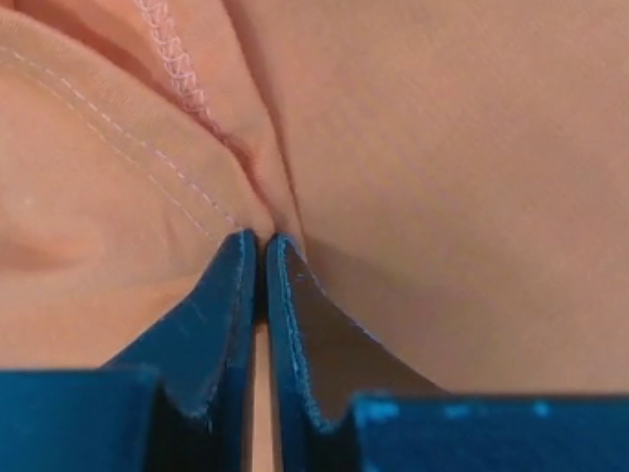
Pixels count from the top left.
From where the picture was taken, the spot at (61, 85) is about 142 mm away.
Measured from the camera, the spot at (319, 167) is 144 mm away.
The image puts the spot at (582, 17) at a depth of 124 mm.
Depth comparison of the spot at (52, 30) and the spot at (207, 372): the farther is the spot at (52, 30).
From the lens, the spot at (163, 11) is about 136 mm away.
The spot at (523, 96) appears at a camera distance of 130 mm.
